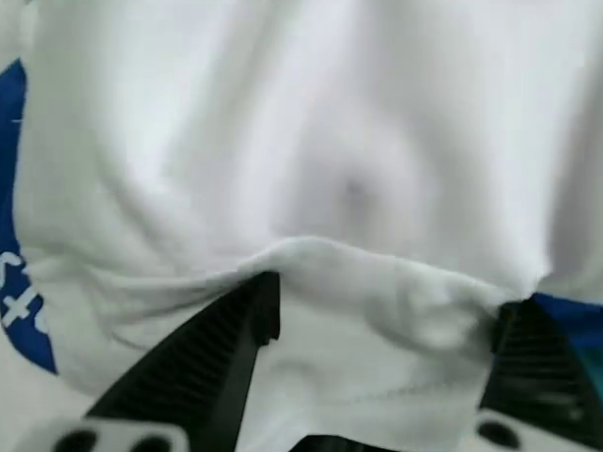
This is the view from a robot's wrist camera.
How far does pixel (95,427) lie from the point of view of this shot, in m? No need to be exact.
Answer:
0.08 m
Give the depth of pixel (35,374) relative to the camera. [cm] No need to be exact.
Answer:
19 cm
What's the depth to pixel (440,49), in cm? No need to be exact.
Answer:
13 cm
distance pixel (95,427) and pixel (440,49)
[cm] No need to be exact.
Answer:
13 cm
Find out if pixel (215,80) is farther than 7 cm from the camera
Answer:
Yes
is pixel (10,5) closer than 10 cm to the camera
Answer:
No
